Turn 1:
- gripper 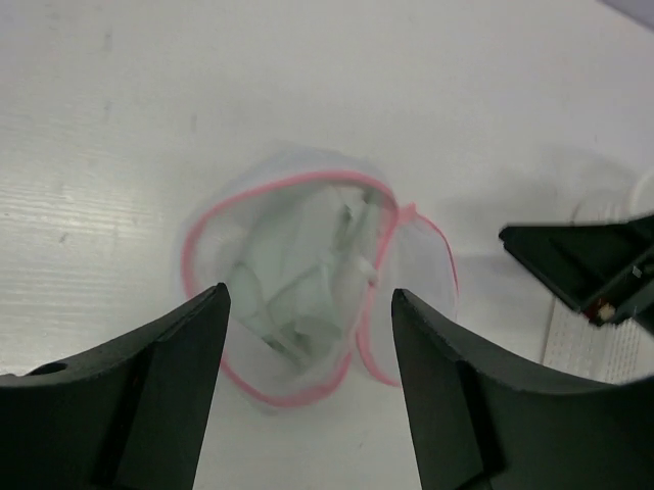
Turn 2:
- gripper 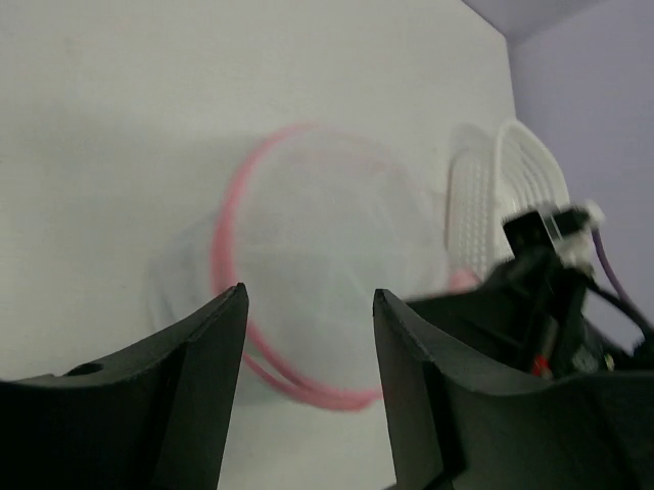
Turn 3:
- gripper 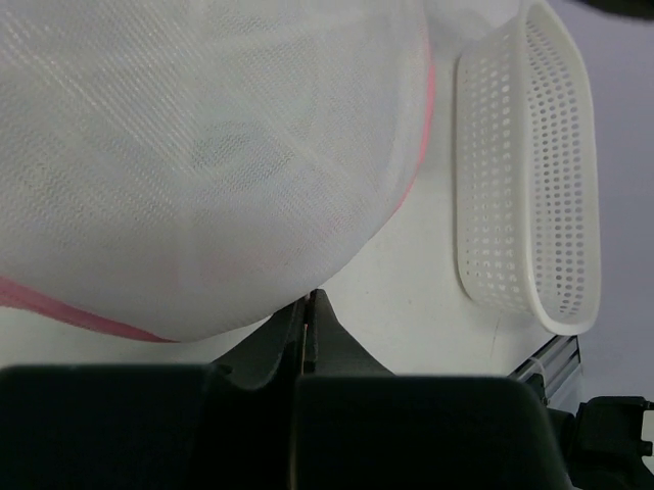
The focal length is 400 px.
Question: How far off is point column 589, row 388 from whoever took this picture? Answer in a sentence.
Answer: Point column 589, row 388 lies at roughly 68.6 cm from the camera.

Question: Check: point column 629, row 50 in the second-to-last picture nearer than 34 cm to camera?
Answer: no

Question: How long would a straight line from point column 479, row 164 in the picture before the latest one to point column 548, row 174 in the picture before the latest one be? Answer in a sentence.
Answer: A string stretched from point column 479, row 164 in the picture before the latest one to point column 548, row 174 in the picture before the latest one would measure 16.6 cm.

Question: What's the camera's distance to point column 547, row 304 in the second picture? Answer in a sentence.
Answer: The distance from the camera to point column 547, row 304 in the second picture is 26.9 cm.

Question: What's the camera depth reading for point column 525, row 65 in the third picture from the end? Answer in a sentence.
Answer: The camera sees point column 525, row 65 in the third picture from the end at a depth of 49.6 cm.

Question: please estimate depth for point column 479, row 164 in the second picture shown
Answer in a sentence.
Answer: Point column 479, row 164 in the second picture shown sits 53.8 cm from the camera.

